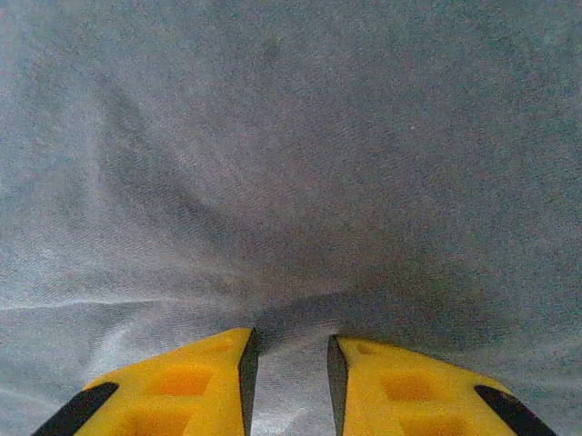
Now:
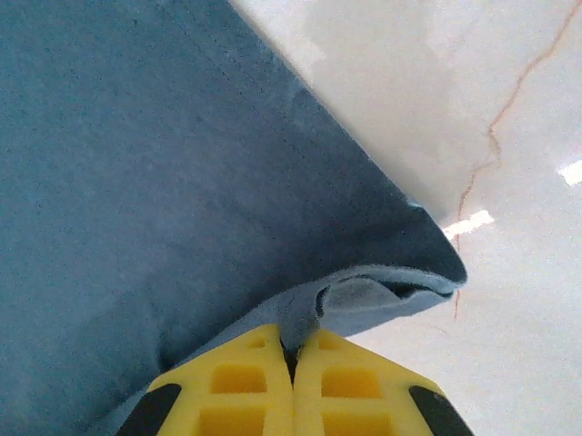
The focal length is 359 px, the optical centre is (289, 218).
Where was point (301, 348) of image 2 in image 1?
on the gripper
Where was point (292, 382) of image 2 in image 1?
on the gripper
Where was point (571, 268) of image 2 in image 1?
out of view
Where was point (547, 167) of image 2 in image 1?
out of view
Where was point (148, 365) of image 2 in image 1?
out of view
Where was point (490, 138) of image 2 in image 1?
out of view
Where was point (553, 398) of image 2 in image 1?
out of view
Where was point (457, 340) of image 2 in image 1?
out of view
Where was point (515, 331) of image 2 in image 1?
out of view
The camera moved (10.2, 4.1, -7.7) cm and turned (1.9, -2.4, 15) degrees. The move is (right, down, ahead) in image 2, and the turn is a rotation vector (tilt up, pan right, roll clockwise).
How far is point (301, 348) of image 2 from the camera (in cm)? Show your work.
Match in image 1: it moves with the camera, so can't triangulate
Depth by eye ≈ 7.8 cm
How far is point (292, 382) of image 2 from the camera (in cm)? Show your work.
Match in image 1: it moves with the camera, so can't triangulate
Depth by eye ≈ 6.5 cm
